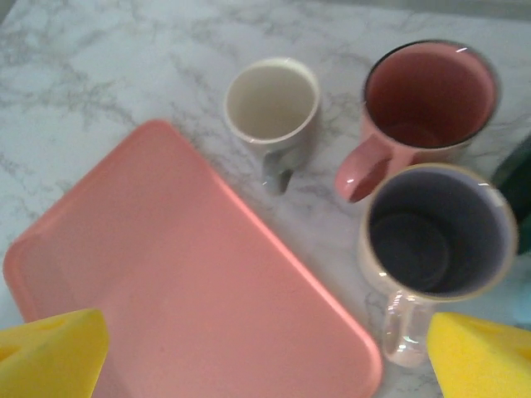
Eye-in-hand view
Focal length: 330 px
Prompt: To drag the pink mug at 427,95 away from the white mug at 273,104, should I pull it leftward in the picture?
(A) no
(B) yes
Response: A

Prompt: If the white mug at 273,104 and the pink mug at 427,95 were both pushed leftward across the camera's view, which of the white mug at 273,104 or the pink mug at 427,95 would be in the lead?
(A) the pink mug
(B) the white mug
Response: B

